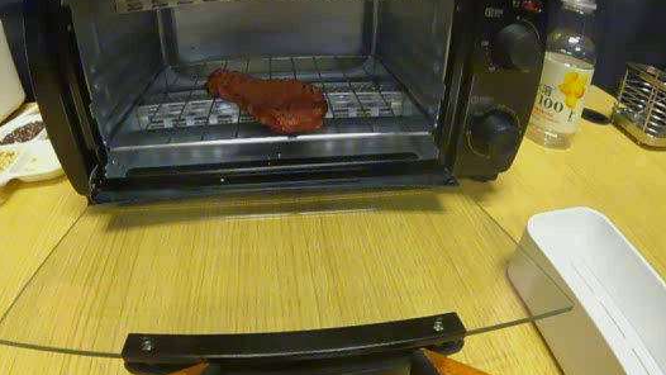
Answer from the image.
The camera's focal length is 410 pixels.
I need to know: is point <103, 137> over 0.6 meters from the camera? Return a boolean.
false

Range to point <51, 52>? Reply in plain English.
From the viewpoint of this photo, point <51, 52> is 0.200 meters away.

Distance of point <660, 269> from the lens? Reply in plain English.
The depth at point <660, 269> is 0.244 meters.

Who's closer to the camera, point <393, 237> or point <191, 371>? Reply in plain English.
For point <393, 237> versus point <191, 371>, closer to the camera is point <191, 371>.

Camera distance of point <66, 101>? Reply in plain English.
The z-distance from the camera to point <66, 101> is 0.226 meters.

